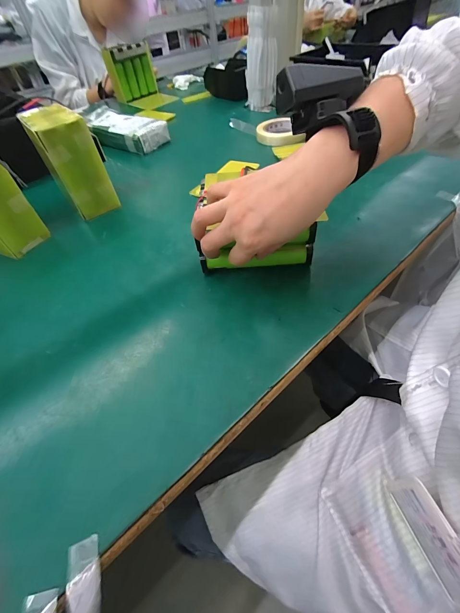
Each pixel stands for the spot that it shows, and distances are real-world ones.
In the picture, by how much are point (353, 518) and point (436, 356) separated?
0.205 m

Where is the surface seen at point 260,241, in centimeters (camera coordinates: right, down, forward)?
(2.9, -6.1, 25.7)

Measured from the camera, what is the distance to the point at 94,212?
487mm

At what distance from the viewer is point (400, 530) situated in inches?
11.67

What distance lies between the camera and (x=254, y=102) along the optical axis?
30.64 inches

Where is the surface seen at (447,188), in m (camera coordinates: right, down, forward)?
(0.337, -0.183, 0.426)

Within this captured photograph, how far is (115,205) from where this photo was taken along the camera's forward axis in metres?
0.508

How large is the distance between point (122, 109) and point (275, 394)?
1174 millimetres

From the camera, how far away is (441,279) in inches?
26.47

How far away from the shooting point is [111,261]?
421 millimetres

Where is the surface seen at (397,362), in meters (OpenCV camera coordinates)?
(0.229, 0.077, 0.375)

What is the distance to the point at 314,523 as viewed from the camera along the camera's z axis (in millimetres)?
332

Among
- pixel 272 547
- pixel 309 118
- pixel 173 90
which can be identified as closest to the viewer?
pixel 309 118

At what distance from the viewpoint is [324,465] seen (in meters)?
0.356

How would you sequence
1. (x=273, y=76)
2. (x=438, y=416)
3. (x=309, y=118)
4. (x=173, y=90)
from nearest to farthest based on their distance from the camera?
(x=309, y=118) < (x=438, y=416) < (x=273, y=76) < (x=173, y=90)

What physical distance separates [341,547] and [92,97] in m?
1.577

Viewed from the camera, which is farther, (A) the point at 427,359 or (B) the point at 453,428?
(A) the point at 427,359

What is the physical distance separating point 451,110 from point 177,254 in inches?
12.99

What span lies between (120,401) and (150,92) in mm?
1095

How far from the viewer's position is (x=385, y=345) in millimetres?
414

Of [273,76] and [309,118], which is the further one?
[273,76]

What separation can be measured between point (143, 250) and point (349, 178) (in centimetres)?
30.8

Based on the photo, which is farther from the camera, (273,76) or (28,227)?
(273,76)
